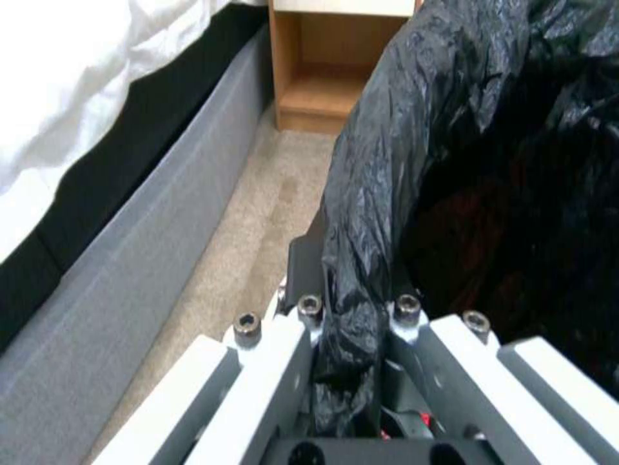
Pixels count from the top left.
| the point at 66,378 range from camera | 42.1cm |
| the point at 294,73 distance to camera | 113.3cm |
| farther one between the point at 354,416 and the point at 202,37 | The point at 202,37 |
| camera range to the point at 307,355 | 9.0cm |
| depth reading for the point at 130,437 | 6.4cm |
| the point at 103,179 depth | 48.1cm |
